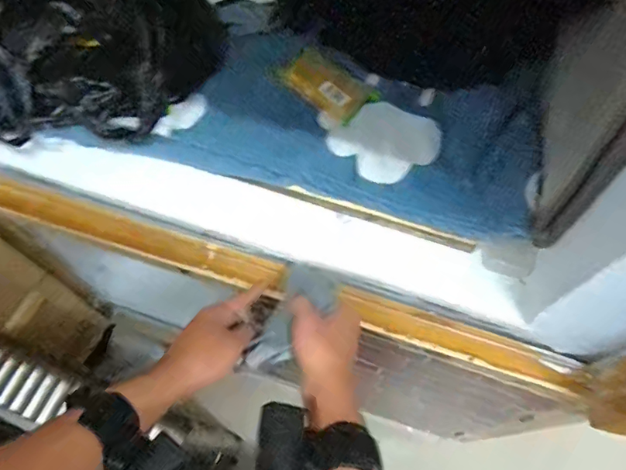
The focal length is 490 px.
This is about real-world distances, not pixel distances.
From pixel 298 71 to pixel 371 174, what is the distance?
0.547 feet

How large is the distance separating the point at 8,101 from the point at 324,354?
1.471 ft

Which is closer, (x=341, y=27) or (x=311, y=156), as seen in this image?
(x=311, y=156)

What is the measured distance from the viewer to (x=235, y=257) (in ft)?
1.964

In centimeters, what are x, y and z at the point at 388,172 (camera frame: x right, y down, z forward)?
(8.5, -7.0, 54.9)

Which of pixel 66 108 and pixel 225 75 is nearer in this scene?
pixel 66 108

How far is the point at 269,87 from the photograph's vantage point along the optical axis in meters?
0.594

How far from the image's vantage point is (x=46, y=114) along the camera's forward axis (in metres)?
0.548

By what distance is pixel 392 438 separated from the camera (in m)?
1.339

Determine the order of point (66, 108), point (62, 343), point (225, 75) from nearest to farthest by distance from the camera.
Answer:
point (66, 108) → point (225, 75) → point (62, 343)

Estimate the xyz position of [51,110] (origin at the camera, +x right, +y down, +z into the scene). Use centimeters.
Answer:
(-29.2, -13.9, 54.5)

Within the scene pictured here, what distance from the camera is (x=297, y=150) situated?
557 mm

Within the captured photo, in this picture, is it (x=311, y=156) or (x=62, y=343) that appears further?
(x=62, y=343)

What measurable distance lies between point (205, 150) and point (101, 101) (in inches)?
4.78

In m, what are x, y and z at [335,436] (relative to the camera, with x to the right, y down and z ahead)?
(0.018, 0.162, 0.392)

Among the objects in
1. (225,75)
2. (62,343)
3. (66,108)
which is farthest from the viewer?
(62,343)

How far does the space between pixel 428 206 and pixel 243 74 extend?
0.276 metres

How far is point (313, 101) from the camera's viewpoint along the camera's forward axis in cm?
58.3

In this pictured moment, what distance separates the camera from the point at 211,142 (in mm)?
571

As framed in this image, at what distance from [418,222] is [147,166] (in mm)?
680

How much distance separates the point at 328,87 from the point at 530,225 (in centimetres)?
27.6

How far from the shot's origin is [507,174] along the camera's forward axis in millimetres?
548

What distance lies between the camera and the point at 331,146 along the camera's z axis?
0.554 metres
